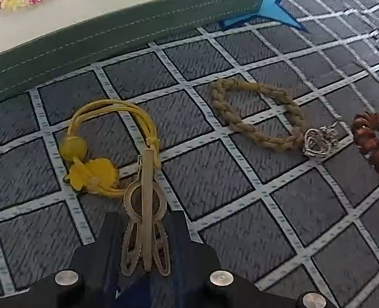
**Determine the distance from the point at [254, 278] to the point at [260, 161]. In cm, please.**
6.2

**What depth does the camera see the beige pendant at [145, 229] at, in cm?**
12.5

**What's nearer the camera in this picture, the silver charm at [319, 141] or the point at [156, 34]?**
silver charm at [319, 141]

